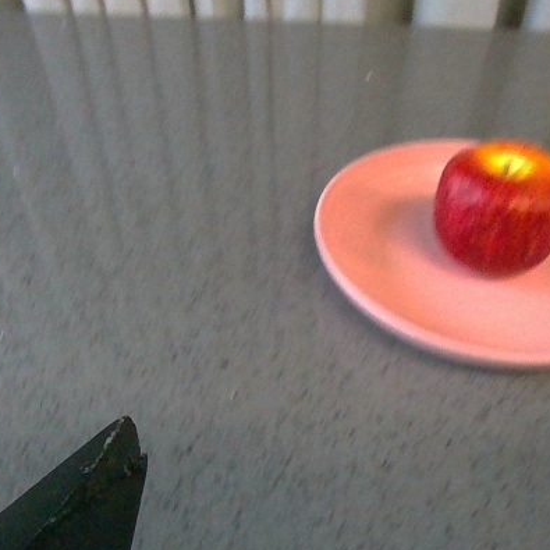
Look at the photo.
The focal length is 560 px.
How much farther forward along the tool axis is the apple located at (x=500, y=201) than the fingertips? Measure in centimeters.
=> 18.5 cm
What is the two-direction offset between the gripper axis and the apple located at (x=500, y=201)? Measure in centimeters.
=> 8.4 cm to the right; 2.2 cm down
